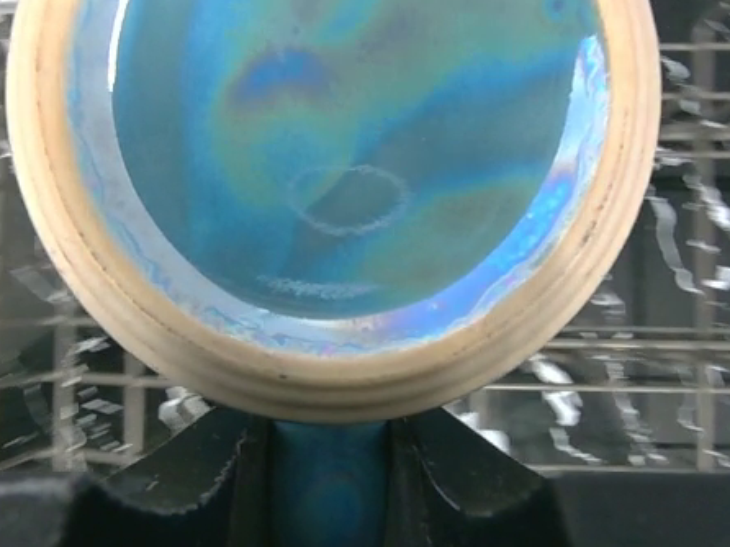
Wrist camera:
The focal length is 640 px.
**Question:** Give the depth of the teal mug @ column 337, row 128 relative to the camera. [millimetres]
**Answer:** Approx. 84 millimeters

**Question:** Where along the depth axis is the point at column 416, row 405, counting from the camera in millimetres?
**Answer:** Approx. 82 millimeters

**Question:** What's the spatial distance between the teal mug @ column 337, row 128 and the point at column 283, row 500 in millimetres?
**Answer:** Approx. 57 millimeters

**Question:** How far would I have to move to get from the point at column 601, row 228 to the point at column 30, row 128 in a straight line in millimetres?
**Answer:** Approx. 71 millimeters

**Question:** Give the depth of the point at column 601, row 228 relative to the camera. [millimetres]
**Answer:** Approx. 80 millimeters

**Question:** the point at column 671, row 303 further than 700 millimeters from cam
Yes or no?
**Answer:** No

**Question:** Relative to the camera, is the point at column 221, row 420 nearer than the point at column 30, row 128? Yes or no?
**Answer:** No

**Question:** Tell me the distance from the viewpoint to the point at column 283, row 500. [millimetres]
**Answer:** Approx. 98 millimeters

